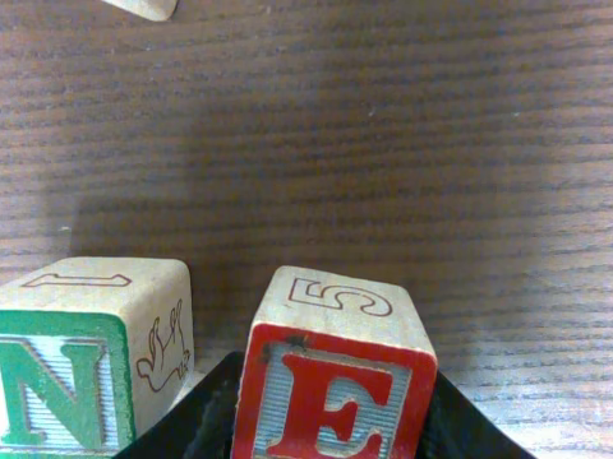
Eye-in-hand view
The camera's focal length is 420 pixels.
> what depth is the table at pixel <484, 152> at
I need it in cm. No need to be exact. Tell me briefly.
Approximately 9cm.
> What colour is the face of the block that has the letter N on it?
The face with the letter N is green, with a pale panel behind the letter.
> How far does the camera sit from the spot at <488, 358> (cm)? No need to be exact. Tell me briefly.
I'd estimate 10cm.
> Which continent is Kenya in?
Kenya is in Africa.
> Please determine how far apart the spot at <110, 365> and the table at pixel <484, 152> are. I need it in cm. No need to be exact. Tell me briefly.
Close to 8cm.
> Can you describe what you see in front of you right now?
I'm looking down at a dark, wood-grained surface with wooden alphabet blocks on it. One block is between the dark fingers of my gripper, and another sits just to its left. A small part of a pale object also shows at the top left edge.
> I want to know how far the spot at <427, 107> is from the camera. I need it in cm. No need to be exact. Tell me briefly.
Around 8cm.
